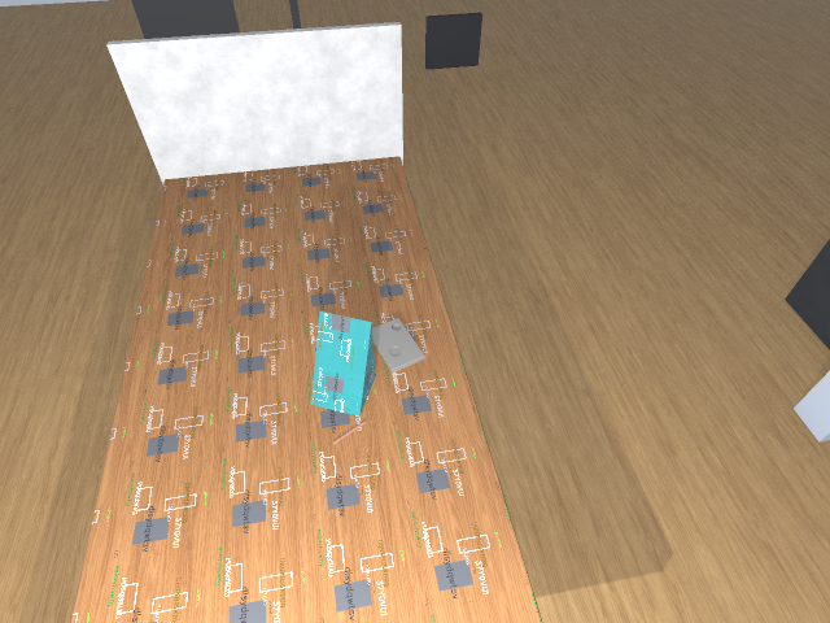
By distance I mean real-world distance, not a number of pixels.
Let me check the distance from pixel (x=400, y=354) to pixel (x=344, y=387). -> 15.7 cm
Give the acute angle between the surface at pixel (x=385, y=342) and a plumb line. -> 89 deg
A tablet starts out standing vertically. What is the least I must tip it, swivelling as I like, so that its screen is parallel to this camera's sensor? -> 48 deg
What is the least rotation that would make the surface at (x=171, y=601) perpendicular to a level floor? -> 90 deg
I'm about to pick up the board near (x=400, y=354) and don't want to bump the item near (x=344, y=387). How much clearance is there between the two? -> 3.3 cm
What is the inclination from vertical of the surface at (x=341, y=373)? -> 31 deg
